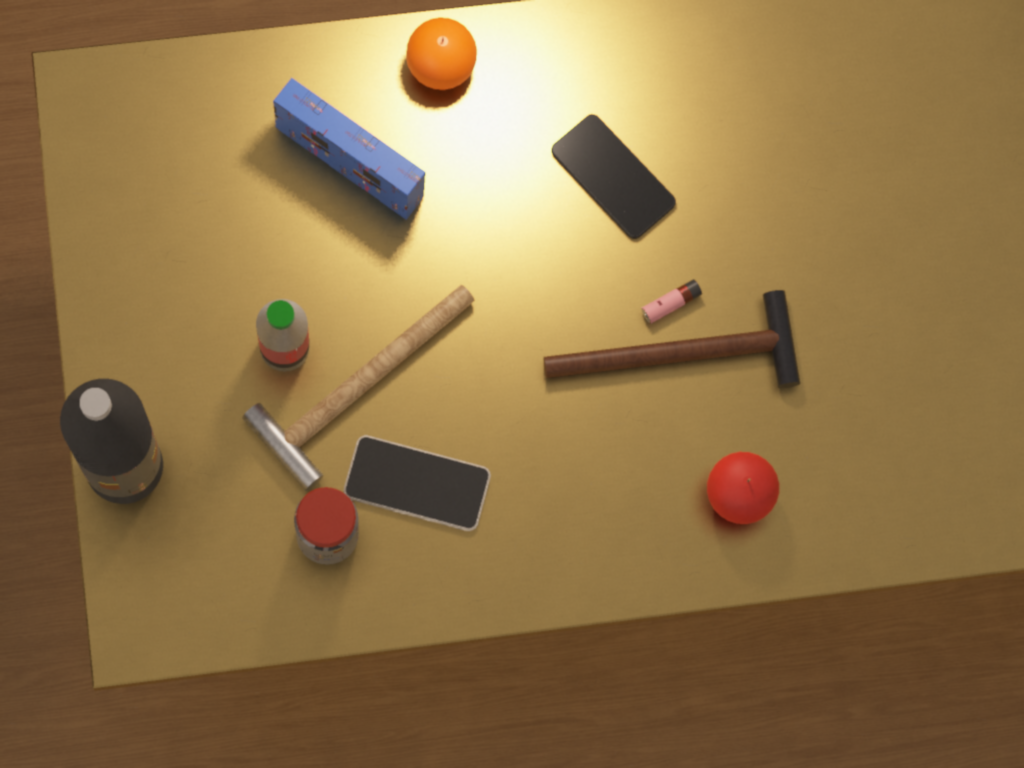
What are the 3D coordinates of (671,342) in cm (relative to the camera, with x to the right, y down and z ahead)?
(18.2, -4.7, 286.5)

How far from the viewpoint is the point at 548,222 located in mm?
2912

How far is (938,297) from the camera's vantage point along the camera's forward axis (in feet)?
9.572

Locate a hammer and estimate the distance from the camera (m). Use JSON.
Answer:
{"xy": [696, 349], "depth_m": 2.860}

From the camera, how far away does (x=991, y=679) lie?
3.450 meters

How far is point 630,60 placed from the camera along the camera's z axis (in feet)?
9.729

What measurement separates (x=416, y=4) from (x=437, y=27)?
76.8cm

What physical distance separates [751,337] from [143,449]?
0.712m

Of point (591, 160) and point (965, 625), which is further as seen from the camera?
point (965, 625)

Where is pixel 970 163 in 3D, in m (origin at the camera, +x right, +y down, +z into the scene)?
(0.541, -0.260, 2.959)

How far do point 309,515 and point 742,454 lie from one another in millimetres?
489

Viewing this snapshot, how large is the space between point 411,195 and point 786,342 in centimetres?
46.0

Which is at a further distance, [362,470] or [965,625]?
[965,625]

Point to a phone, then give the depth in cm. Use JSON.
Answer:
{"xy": [613, 176], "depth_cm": 292.2}

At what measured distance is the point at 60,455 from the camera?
135.85 inches

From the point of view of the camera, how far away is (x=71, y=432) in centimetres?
256.8

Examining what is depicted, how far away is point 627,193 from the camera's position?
291.8 centimetres

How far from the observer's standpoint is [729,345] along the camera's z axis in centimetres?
286.3
